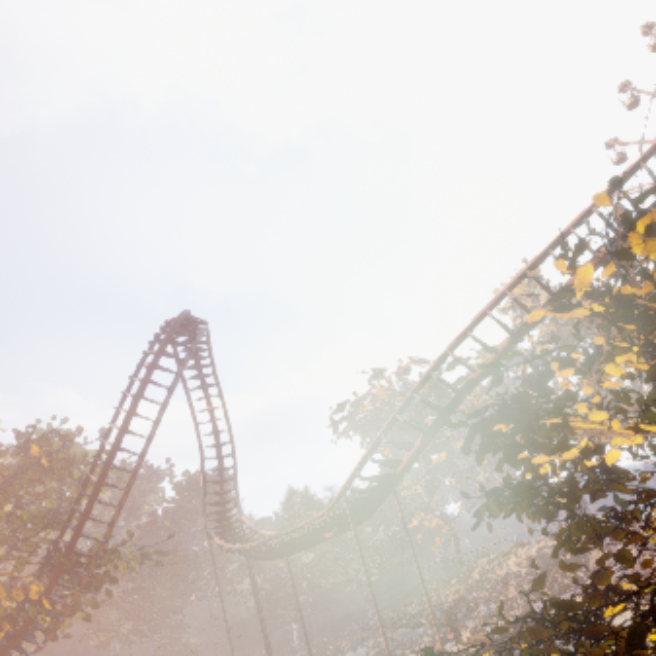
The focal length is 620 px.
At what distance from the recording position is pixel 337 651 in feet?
182

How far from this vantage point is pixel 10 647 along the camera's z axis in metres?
31.7

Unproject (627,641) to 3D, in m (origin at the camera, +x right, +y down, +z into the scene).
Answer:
(2.00, 2.10, 3.82)

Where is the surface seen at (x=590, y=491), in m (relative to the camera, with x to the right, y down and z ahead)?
(2.75, 1.72, 6.10)

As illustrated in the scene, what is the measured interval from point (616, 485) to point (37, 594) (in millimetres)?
31225

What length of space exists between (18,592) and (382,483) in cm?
1974

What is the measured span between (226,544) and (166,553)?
848 cm

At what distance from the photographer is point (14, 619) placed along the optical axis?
29667mm

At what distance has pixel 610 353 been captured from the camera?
5634mm

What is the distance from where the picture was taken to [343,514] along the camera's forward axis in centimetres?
2507

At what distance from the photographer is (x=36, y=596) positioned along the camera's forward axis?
30.1 metres

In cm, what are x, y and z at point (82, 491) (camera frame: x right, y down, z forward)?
(-1173, 816, 3152)

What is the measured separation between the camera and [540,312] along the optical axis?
6282 mm

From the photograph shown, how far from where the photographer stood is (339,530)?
2746cm

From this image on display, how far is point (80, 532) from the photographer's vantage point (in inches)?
1215
